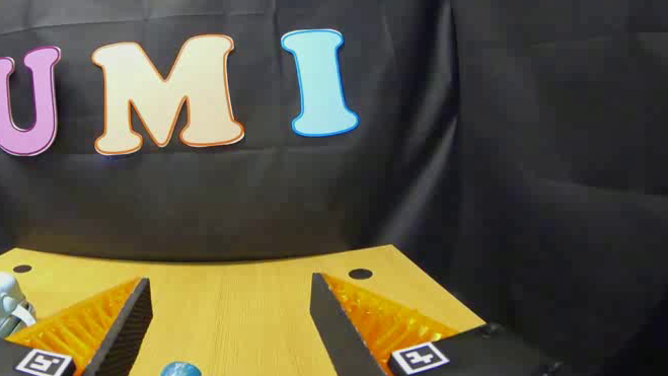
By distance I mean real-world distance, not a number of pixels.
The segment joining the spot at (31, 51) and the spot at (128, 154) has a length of 18 inches.
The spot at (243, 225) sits 31 inches from the camera.
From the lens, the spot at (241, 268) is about 31 inches away.
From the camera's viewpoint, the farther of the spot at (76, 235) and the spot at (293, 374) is the spot at (76, 235).
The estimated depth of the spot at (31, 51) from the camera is 19 inches.
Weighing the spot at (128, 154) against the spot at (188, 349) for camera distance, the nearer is the spot at (188, 349).
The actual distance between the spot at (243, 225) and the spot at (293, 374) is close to 18 inches.
